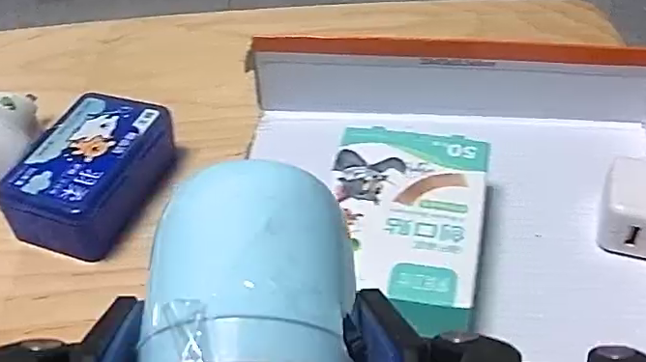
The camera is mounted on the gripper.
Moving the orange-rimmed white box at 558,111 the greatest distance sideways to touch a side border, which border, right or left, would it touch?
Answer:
left
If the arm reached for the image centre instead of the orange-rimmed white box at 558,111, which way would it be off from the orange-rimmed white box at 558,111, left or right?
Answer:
left
